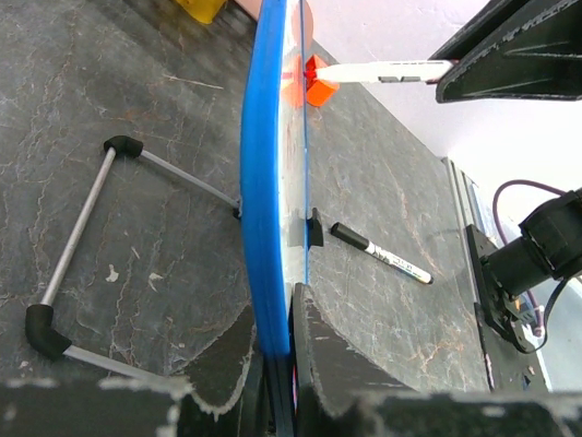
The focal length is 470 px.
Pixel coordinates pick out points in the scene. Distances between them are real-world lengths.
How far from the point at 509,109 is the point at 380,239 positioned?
474 millimetres

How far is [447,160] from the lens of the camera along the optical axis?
0.86 m

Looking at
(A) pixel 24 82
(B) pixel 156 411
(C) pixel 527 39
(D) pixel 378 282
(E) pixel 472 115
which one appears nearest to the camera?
(B) pixel 156 411

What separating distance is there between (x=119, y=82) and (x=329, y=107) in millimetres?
317

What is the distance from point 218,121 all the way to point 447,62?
216mm

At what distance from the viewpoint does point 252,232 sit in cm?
8.2

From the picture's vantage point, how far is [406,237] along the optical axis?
0.53 meters

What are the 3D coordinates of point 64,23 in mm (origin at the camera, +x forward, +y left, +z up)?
(346, 165, 142)

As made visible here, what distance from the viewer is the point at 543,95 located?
0.823 feet

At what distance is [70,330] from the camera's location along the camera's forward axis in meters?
0.21

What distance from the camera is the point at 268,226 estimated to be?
8.1 cm

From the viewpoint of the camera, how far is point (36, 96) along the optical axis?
287 mm

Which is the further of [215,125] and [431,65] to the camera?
[215,125]

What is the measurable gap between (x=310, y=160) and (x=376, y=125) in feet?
0.82

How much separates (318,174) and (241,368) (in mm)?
402

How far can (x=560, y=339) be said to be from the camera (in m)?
0.67

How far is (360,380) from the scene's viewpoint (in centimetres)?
7.5

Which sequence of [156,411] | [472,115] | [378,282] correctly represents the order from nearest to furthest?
1. [156,411]
2. [378,282]
3. [472,115]

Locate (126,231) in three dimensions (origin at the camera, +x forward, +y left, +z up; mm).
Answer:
(269, 94, -7)

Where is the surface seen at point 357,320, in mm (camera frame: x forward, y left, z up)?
(372, -53, -81)

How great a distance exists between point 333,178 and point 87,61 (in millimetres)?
256

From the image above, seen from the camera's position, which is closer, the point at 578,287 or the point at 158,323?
the point at 158,323

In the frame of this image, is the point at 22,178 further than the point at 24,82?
No
